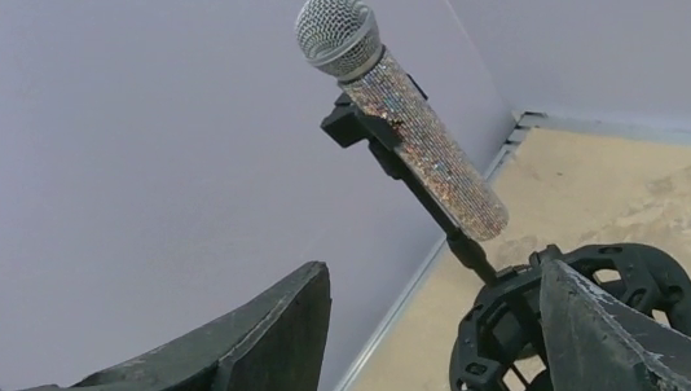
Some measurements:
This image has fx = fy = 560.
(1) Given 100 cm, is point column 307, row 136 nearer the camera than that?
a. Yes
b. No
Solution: a.
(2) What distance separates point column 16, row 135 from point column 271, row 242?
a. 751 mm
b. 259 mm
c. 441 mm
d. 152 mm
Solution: b.
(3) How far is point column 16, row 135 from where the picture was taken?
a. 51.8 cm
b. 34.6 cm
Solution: a.
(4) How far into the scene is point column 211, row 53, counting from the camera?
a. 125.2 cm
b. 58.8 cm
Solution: b.
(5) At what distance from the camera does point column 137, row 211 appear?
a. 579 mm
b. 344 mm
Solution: a.
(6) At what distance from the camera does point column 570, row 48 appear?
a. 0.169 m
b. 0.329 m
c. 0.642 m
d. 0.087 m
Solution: c.
